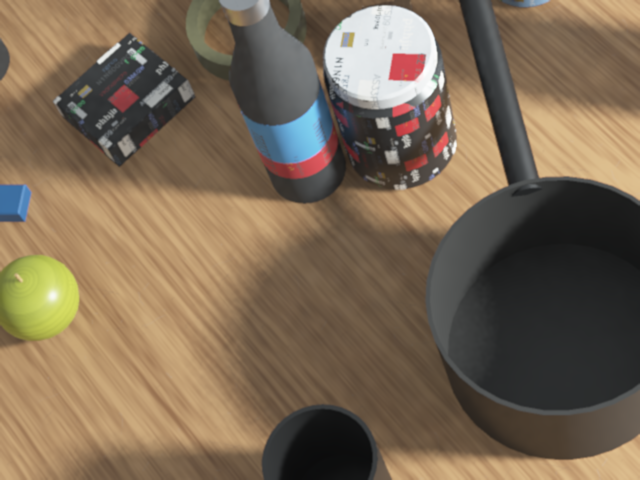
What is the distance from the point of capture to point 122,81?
1.177m

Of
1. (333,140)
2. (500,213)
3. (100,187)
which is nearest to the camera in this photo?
(500,213)

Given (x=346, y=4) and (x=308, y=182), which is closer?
(x=308, y=182)

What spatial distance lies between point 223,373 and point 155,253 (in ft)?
0.385

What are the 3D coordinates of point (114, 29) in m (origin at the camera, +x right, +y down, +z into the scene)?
(-0.172, -0.176, 1.237)

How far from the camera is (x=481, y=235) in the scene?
102.6cm

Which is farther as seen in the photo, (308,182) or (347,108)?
(308,182)

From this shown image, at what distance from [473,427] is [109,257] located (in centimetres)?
31.4

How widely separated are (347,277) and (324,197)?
7.0 centimetres

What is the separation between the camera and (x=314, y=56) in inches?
46.77

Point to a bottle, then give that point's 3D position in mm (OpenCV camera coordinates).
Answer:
[283, 104], at (-25, -92, 1006)

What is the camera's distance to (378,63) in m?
1.018

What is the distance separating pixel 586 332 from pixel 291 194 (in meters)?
0.245

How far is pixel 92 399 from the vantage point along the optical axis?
108.6 cm

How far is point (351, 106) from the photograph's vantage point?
102.6cm

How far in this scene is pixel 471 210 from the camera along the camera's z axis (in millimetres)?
993

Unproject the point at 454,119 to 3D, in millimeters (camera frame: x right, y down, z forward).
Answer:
(104, -93, 1138)

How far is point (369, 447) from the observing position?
98.1 centimetres
